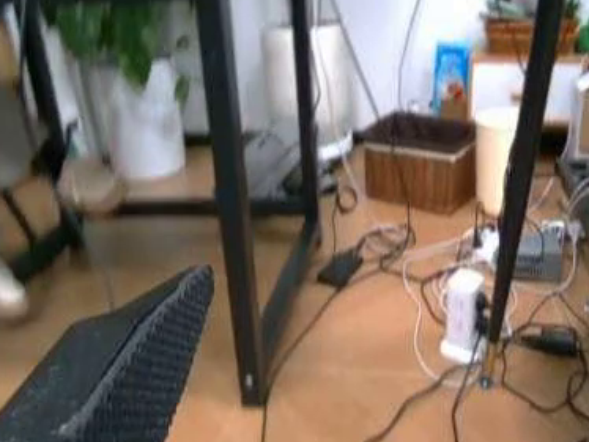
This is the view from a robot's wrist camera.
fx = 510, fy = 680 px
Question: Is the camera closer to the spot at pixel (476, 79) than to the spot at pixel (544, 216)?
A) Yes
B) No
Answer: B)

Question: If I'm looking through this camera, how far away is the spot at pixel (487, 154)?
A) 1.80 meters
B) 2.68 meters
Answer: A)

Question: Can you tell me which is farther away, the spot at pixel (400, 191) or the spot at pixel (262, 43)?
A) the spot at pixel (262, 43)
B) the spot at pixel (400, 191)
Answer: A)

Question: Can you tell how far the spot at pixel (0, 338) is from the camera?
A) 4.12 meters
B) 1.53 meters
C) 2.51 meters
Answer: B)

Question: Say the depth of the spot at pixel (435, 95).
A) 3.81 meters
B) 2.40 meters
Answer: B)

